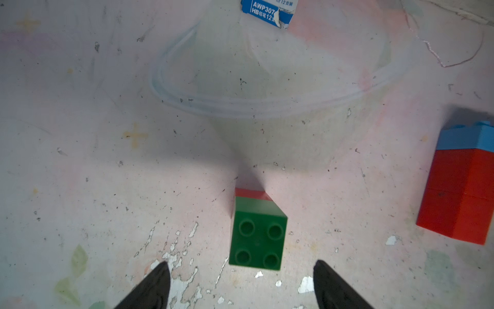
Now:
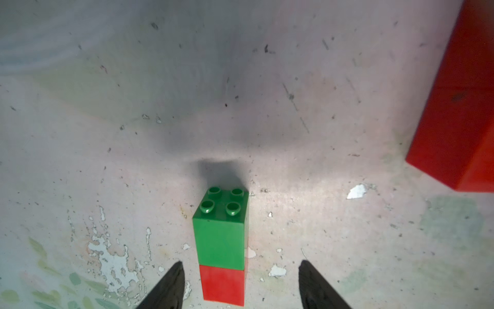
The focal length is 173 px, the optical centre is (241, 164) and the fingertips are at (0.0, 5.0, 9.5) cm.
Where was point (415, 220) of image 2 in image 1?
[421, 266]
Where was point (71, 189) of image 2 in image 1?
[177, 202]
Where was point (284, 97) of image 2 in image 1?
[360, 175]
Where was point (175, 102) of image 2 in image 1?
[298, 161]
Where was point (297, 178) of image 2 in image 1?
[359, 224]
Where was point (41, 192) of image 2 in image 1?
[143, 199]
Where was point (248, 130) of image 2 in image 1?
[337, 187]
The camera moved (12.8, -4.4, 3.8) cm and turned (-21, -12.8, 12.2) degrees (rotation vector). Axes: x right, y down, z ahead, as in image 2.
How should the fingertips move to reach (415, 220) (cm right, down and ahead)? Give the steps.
In image 1: (421, 266)
Lens distortion: small
With the camera's turn undone = (421, 266) rotated by (21, 12.8, -12.2) degrees = (511, 162)
Shift in x = 511 - 415 = 96 px
Pixels from centre = 511 - 241 = 270 px
Depth = (focal length * move right - pixels from centre * move ahead) / shift = (173 * 12.8 - 270 * 3.8) / 96 = (2214.4 - 1026) / 96 = 1188.4 / 96 = 12.4 cm
Right of the camera ~ 12.5 cm
Down from the camera ~ 3.7 cm
Offset = (right, down, depth) - fingertips = (12.5, 3.7, 12.4) - (0.0, 5.0, 9.5) = (12.5, -1.3, 2.9) cm
Is that point where the fingertips would close? no
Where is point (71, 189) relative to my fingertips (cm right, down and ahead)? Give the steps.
In image 1: (177, 202)
Lens distortion: small
With the camera's turn undone = (177, 202) rotated by (21, 12.8, -12.2) degrees = (221, 146)
Shift in x = 221 - 71 = 150 px
Pixels from centre = 221 - 241 = -20 px
Depth = (focal length * move right - pixels from centre * move ahead) / shift = (173 * 12.8 - (-20) * 3.8) / 150 = (2214.4 - (-76)) / 150 = 2290.4 / 150 = 15.3 cm
Right of the camera ~ -15.1 cm
Down from the camera ~ 2.0 cm
Offset = (right, down, depth) - fingertips = (-15.1, 2.0, 15.3) - (0.0, 5.0, 9.5) = (-15.1, -3.0, 5.8) cm
Is that point where the fingertips would close? no
